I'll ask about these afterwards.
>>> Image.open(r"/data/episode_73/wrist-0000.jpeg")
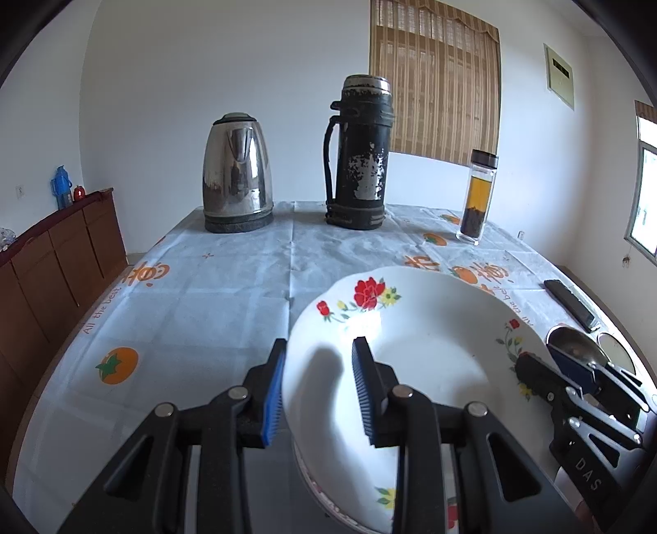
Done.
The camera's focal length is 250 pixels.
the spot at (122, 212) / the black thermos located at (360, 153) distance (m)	2.24
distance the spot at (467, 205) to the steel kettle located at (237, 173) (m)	0.50
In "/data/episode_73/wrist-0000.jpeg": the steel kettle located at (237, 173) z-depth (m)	0.44
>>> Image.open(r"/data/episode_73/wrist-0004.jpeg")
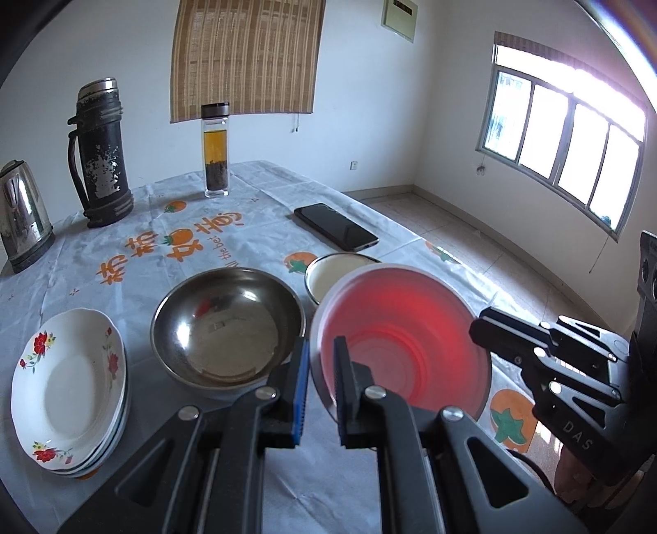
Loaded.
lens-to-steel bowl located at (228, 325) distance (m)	0.21
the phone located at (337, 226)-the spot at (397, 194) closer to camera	phone located at (337, 226)
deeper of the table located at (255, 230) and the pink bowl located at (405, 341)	table
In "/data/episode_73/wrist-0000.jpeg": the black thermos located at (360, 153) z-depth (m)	0.44
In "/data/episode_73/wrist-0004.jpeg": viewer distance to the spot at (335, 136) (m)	2.11
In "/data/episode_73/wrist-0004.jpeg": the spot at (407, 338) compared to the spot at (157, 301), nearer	spot at (407, 338)
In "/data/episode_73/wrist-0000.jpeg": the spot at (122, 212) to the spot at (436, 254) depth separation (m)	1.23
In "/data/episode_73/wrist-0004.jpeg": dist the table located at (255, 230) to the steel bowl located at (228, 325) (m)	0.23
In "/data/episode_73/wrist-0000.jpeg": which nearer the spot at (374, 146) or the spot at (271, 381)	spot at (271, 381)
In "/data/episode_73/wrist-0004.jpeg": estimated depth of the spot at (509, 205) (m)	2.25
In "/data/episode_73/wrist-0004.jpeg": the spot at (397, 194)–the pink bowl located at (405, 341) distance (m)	3.31
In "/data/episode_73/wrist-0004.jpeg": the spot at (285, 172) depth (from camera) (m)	0.70
